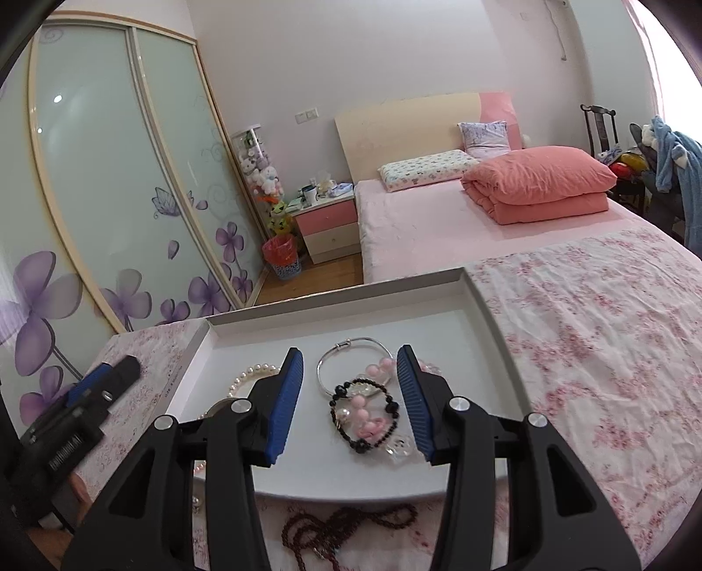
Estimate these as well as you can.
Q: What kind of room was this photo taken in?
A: A bedroom
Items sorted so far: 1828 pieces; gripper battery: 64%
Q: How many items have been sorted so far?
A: So far, 1828 pieces have been sorted.
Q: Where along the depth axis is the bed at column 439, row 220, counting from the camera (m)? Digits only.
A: 1.15
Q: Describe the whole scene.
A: A gripper with two dark fingers is held over a white tray of bracelets and beaded jewelry, which sits on a floral cloth. Behind it is a bed with pink bedding and pillows, beside a small nightstand and a red bin. A wardrobe with purple flower designs stands on the left, and clothes are draped over something on the right.
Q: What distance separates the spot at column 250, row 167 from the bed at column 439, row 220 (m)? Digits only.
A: 1.45
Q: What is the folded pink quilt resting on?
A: The bed
